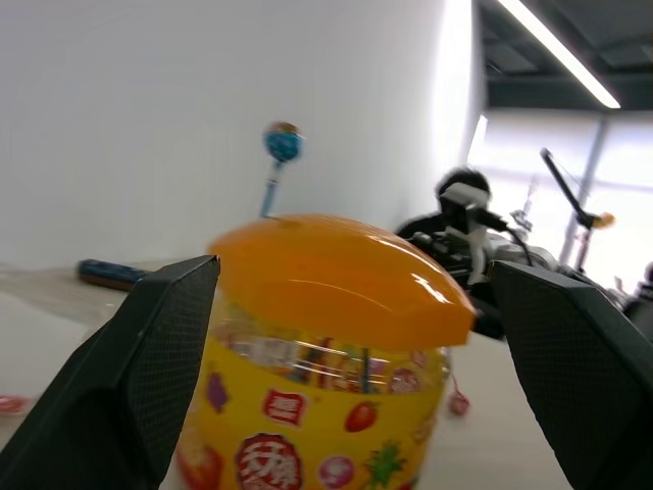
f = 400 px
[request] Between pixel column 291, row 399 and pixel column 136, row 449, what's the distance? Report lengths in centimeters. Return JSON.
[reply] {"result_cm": 10.5}
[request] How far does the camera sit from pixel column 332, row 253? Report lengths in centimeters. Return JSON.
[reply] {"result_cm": 16.7}
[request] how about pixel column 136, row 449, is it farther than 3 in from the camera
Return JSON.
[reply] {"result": false}
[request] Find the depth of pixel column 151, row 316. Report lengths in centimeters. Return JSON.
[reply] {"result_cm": 6.5}
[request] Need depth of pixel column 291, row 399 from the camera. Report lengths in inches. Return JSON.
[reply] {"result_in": 6.4}
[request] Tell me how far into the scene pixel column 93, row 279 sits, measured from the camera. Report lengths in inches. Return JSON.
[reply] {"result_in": 23.5}
